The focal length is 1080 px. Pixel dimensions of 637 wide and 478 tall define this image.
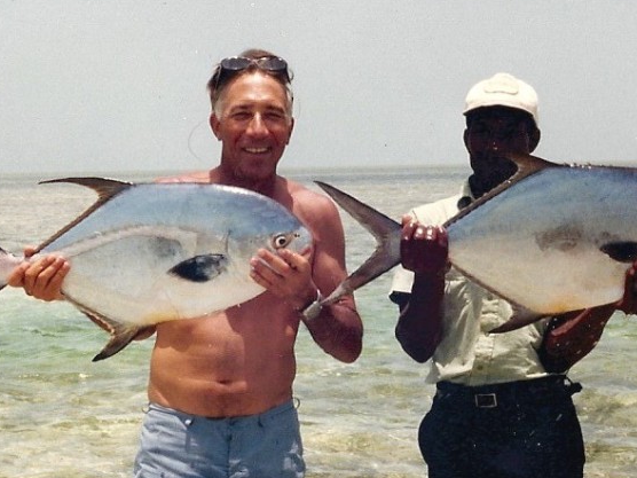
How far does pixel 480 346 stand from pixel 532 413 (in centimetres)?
24

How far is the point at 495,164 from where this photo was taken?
3188 millimetres

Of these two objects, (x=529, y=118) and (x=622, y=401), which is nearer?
(x=529, y=118)

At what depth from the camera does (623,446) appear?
27.0 feet

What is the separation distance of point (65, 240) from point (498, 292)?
3.82 ft

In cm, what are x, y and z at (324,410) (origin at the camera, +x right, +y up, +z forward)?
(6, -160, 1003)

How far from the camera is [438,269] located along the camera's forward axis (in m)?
2.92

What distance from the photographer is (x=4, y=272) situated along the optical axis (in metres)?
2.78

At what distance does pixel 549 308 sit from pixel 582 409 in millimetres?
7060

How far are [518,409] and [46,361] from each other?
11.2m

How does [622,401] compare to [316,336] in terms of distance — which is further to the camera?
[622,401]

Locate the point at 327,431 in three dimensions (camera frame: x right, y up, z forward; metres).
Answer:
(0.07, -1.64, 9.19)

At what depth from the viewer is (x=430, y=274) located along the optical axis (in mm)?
2979

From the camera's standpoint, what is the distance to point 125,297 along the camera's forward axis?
283 cm

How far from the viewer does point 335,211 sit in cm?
301

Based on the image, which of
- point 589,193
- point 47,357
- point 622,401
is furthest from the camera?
point 47,357

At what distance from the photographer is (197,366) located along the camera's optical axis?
9.70 feet

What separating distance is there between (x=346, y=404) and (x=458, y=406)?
23.6 ft

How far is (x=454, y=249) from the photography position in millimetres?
2935

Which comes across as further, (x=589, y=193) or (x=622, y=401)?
(x=622, y=401)

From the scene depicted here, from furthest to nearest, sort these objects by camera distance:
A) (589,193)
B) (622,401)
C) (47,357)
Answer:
(47,357) > (622,401) > (589,193)

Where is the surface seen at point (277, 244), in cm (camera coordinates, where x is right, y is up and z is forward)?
(-10, -1, 277)

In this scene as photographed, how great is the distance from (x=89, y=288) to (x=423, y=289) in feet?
2.99
